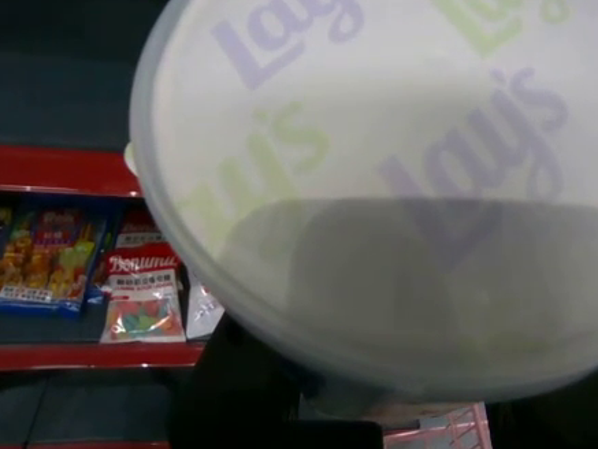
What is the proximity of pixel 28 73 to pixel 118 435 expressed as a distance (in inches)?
32.96

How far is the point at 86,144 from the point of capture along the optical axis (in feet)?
1.428

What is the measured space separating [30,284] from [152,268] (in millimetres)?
185

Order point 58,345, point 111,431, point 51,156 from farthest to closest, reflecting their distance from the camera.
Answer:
point 111,431 → point 58,345 → point 51,156

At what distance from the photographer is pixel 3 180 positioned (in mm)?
436

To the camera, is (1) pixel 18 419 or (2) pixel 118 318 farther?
(1) pixel 18 419

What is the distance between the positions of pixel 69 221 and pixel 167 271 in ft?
0.699

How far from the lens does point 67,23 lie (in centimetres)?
56.5

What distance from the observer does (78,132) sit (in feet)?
1.462

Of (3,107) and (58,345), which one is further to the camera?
(58,345)

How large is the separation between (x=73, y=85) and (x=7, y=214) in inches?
18.91

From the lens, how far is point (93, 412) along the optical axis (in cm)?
106.6

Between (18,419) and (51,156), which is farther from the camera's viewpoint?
(18,419)

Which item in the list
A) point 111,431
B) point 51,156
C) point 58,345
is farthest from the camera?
point 111,431

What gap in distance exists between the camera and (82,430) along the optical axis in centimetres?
104.6

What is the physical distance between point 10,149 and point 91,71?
0.132m

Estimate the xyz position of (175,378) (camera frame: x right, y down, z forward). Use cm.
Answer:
(-28.9, 36.8, 110.4)

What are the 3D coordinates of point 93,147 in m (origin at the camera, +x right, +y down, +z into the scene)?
(-0.185, -0.070, 0.433)

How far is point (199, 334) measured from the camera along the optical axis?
76.3cm

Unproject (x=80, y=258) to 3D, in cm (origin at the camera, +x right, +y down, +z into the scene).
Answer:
(-36.8, 5.8, 80.7)

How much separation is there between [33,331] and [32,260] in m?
0.120

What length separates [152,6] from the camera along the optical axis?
611mm

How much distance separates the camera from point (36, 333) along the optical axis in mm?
749
